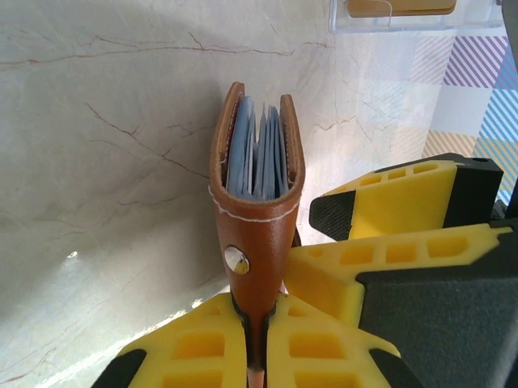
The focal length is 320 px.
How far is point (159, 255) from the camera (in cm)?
12.0
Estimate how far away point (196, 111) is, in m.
0.12
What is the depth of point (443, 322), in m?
0.07
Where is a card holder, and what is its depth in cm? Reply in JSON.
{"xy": [256, 229], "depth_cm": 6.6}
